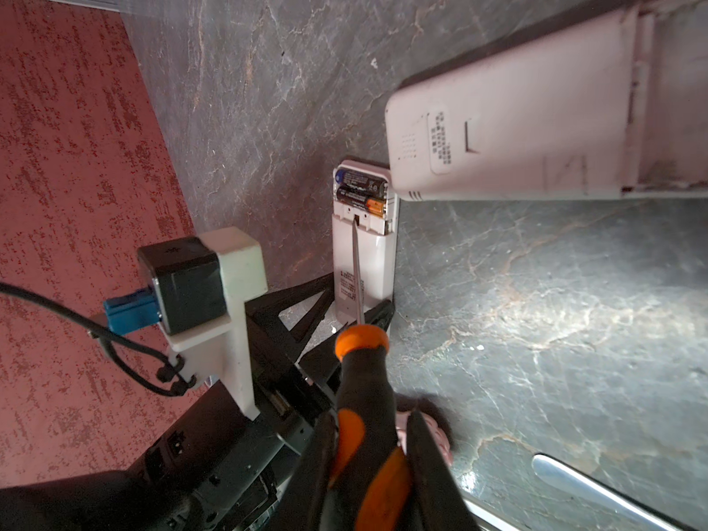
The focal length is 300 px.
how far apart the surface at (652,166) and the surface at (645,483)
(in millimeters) 133
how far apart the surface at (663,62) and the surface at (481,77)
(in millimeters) 55
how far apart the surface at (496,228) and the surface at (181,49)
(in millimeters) 444
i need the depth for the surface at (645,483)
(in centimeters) 13.0
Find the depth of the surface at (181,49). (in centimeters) 38.2
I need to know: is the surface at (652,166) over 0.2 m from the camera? no
